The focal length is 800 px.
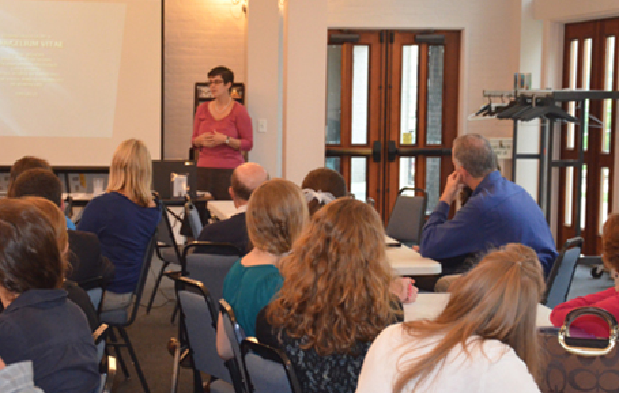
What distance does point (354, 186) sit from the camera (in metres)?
8.95

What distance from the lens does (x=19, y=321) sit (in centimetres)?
191

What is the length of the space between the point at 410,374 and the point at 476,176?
8.69 feet

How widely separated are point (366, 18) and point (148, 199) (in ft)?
16.4

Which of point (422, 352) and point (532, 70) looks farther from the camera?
point (532, 70)

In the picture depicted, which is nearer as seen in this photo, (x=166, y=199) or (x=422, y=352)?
(x=422, y=352)

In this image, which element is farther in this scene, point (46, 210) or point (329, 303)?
point (46, 210)

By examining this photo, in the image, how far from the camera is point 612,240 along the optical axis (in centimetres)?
251

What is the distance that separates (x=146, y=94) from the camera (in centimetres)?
815

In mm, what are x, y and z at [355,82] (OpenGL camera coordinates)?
(505, 1253, -8840)

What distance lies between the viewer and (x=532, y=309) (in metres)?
1.71

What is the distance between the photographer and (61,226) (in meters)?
2.62

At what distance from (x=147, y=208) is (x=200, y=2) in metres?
4.76

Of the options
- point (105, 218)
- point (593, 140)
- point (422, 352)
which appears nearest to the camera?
point (422, 352)

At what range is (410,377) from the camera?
1.64 m

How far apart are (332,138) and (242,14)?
1649mm

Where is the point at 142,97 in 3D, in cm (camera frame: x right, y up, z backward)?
(-171, 102, -815)

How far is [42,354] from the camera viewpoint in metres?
1.90

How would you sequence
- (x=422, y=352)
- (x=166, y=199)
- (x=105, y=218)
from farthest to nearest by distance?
(x=166, y=199) → (x=105, y=218) → (x=422, y=352)

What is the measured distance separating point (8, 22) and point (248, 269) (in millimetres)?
6160

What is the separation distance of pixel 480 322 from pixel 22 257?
117 centimetres

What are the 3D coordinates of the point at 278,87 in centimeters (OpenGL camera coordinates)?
(-32, 111, -817)

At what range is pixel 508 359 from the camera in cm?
160
